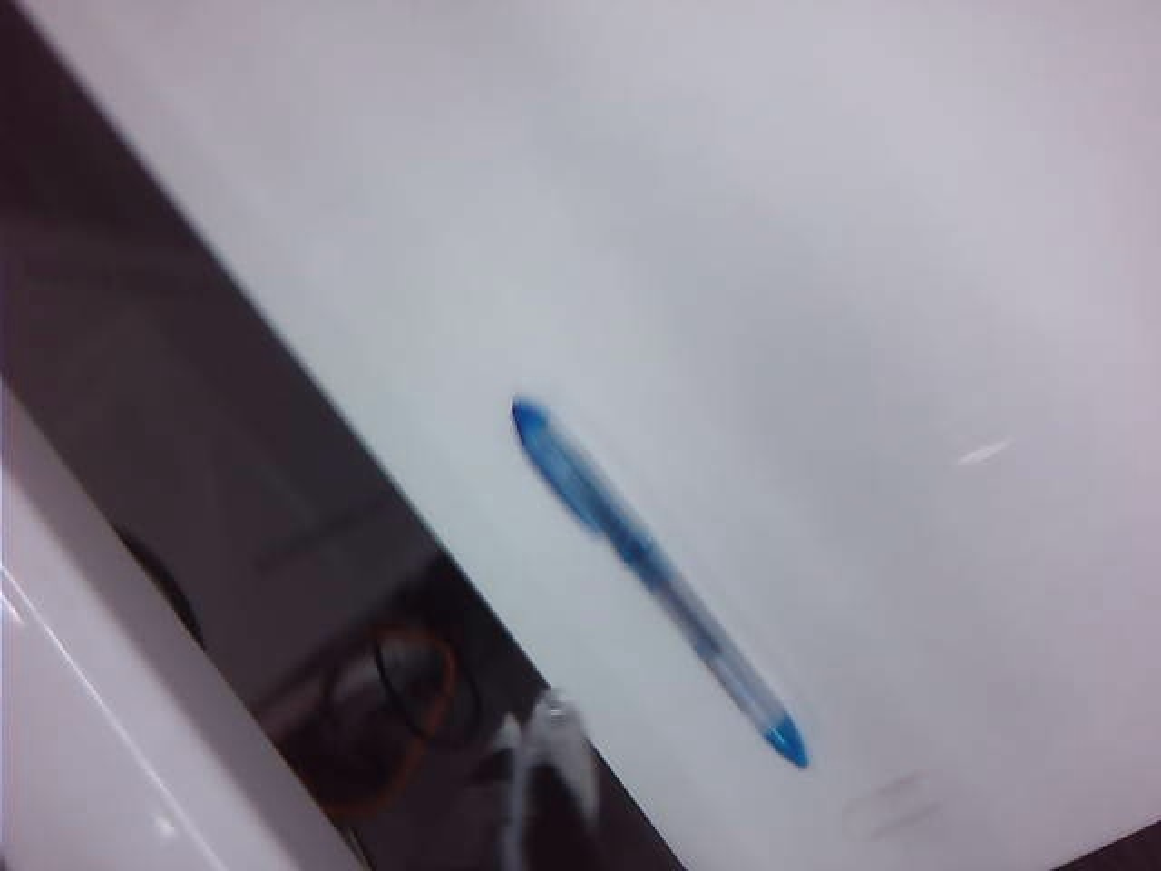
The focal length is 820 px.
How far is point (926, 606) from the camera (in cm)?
26.1
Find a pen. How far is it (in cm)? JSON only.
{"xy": [653, 577], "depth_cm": 28.1}
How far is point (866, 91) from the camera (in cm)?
24.4
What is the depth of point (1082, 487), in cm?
24.5
